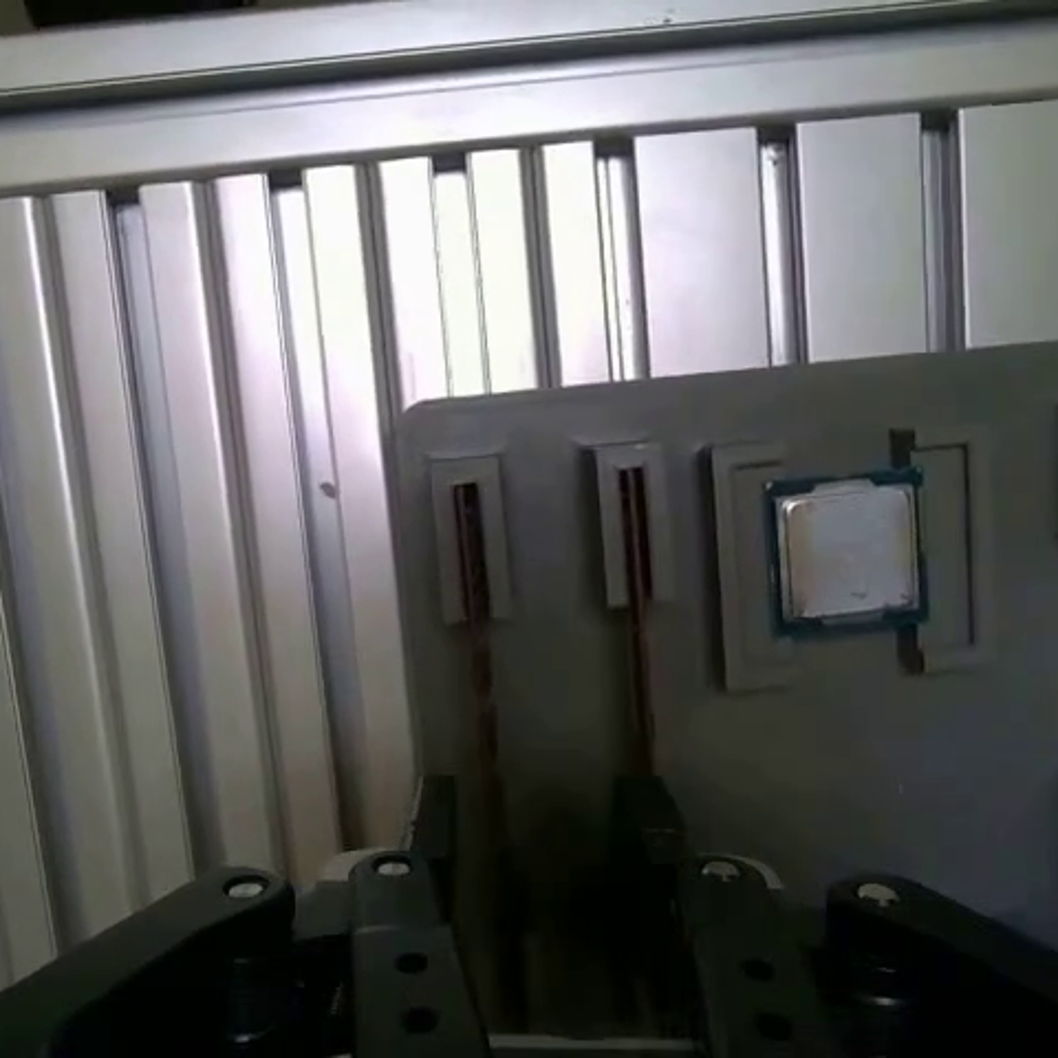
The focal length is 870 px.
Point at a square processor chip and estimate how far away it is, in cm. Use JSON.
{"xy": [847, 552], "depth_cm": 20.0}
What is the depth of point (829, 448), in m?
0.204
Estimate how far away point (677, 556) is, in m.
0.209
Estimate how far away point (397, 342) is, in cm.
21.4
